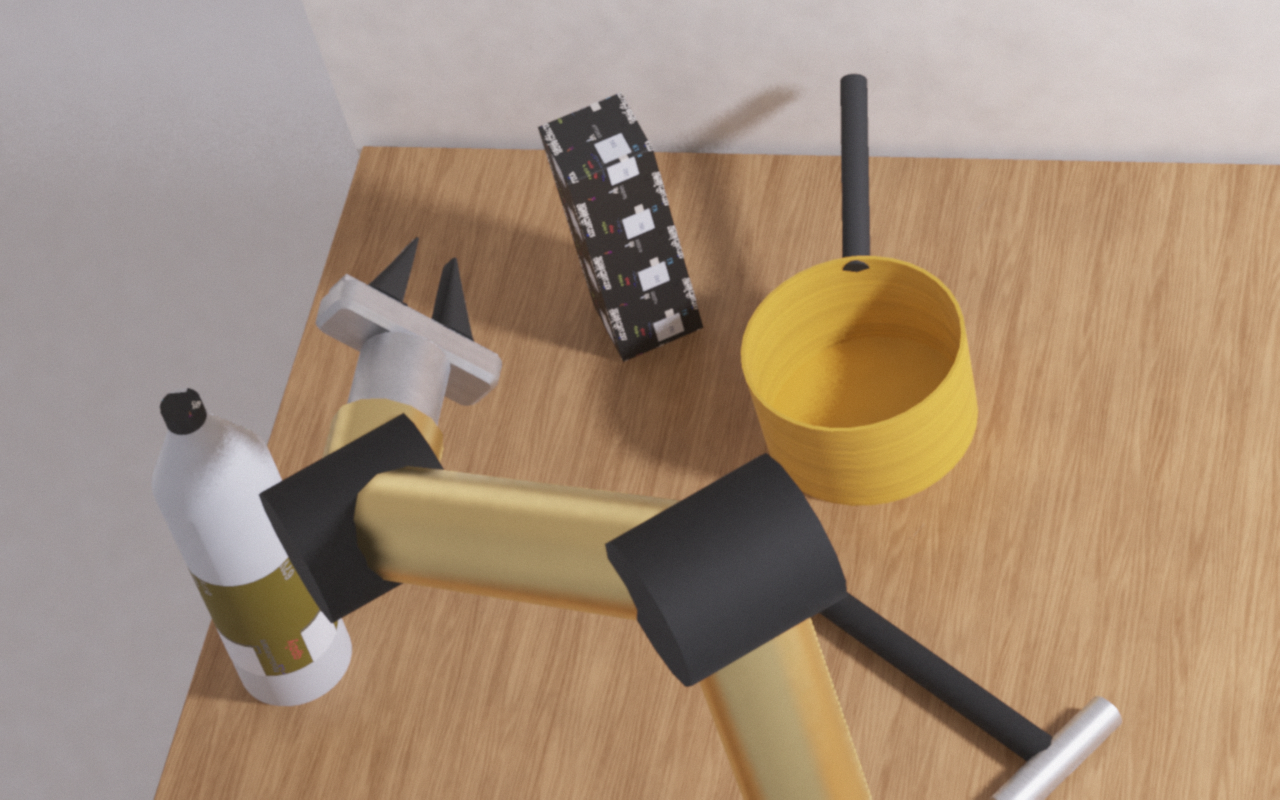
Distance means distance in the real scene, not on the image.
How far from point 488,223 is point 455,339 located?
0.588 m

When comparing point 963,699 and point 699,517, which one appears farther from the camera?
point 963,699

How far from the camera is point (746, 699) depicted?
231.6cm

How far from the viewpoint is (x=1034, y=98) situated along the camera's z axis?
3.086 metres

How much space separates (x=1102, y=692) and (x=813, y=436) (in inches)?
11.33

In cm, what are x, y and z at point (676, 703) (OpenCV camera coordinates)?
(2.7, 22.3, 286.6)

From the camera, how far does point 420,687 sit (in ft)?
9.581

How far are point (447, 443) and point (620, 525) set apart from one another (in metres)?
0.765

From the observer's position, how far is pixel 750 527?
2.250m

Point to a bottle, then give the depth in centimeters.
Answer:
(242,555), 279.0 centimeters

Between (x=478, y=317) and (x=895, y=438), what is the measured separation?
0.420m

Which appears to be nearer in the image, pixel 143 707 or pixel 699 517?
pixel 699 517

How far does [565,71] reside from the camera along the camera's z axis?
3173 millimetres

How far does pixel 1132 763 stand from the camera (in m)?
2.757

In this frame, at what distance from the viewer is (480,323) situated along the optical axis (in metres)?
3.137

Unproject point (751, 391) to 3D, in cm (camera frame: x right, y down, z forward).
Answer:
(8.3, -0.6, 292.0)

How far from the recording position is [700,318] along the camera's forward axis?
3078 mm

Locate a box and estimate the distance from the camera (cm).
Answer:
(621, 225), 297.2 cm

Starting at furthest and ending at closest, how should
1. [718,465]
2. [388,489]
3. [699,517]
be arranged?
[718,465], [388,489], [699,517]
